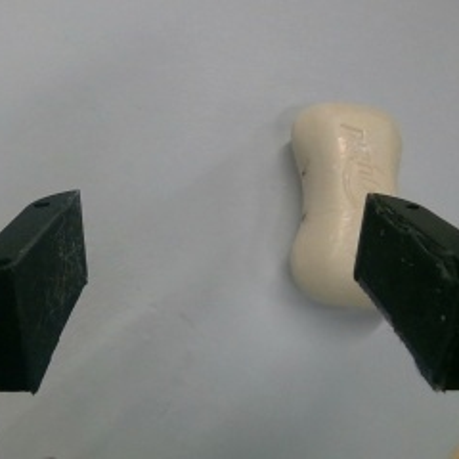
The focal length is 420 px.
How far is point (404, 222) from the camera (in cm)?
8.9
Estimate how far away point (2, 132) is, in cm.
19.2
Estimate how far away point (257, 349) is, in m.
0.17
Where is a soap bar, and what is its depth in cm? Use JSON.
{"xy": [345, 136], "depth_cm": 17.6}
